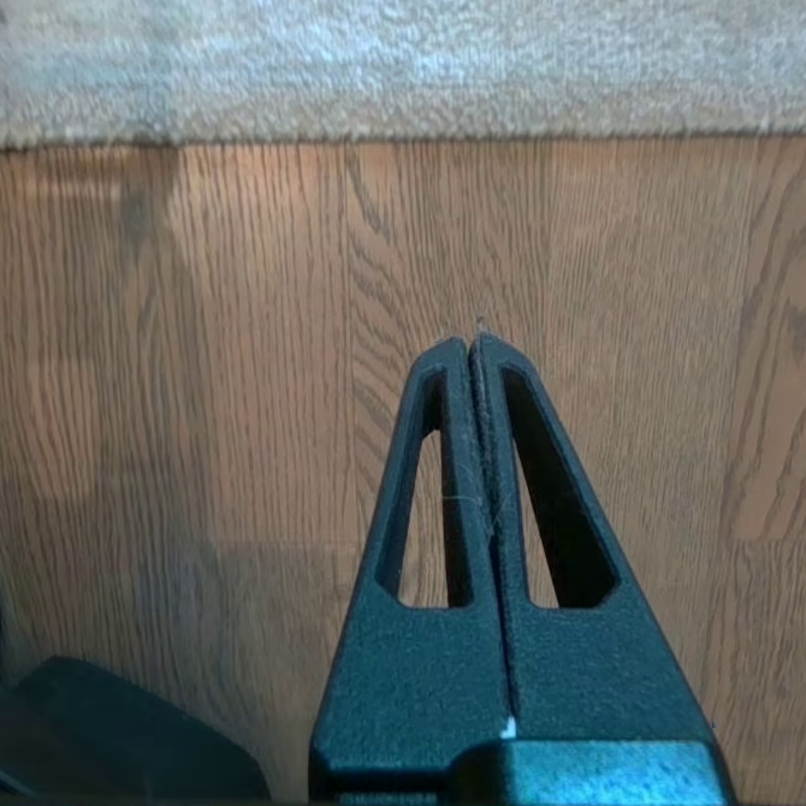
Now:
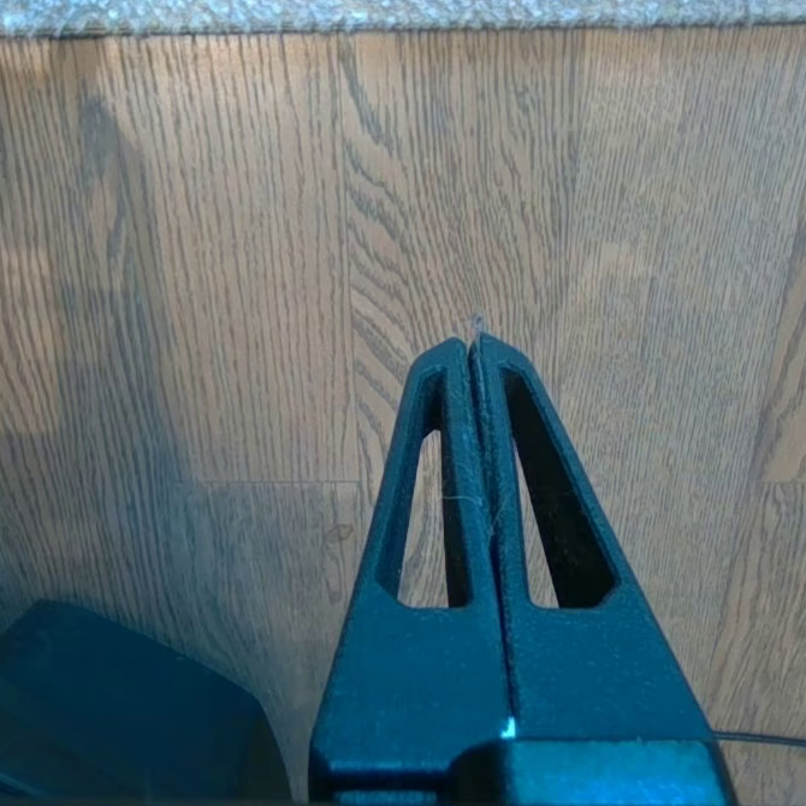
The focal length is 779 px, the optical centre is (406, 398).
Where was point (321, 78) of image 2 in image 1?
[330, 179]
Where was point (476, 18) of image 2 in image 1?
[460, 131]
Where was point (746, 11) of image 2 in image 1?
[683, 125]
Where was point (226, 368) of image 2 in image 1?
[239, 433]
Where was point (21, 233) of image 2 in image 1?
[62, 311]
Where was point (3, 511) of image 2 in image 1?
[21, 572]
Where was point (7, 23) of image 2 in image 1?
[68, 134]
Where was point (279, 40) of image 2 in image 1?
[295, 148]
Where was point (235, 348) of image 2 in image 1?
[247, 414]
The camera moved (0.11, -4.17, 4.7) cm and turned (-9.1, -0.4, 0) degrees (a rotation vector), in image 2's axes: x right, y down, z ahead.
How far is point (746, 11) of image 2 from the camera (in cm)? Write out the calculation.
Match in image 1: (683, 125)
Lens distortion: small
Corrected for the turn = (683, 125) rotated by (9.1, 0.4, 0) degrees = (710, -24)
Shift in x = 710 − 746 = -36 px
Pixels from centre = 710 − 406 = 304 px
Depth = (focal length × move right − pixels from centre × move ahead) / shift = (779 × 0.11 − 304 × 4.7) / (-36) = (85.69 − 1428.8) / (-36) = -1343.11 / (-36) = 37.3 cm
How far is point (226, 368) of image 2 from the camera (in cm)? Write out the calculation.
Match in image 1: (239, 433)
Lens distortion: small
Corrected for the turn = (239, 433) rotated by (9.1, 0.4, 0) degrees = (244, 309)
Shift in y = 309 − 368 = -59 px
Pixels from centre = 309 − 398 = -89 px
Depth = (focal length × move down − pixels from centre × move ahead) / shift = (779 × (-4.17) − (-89) × 4.7) / (-59) = (-3248.43 − (-418.3)) / (-59) = -2830.13 / (-59) = 48.0 cm
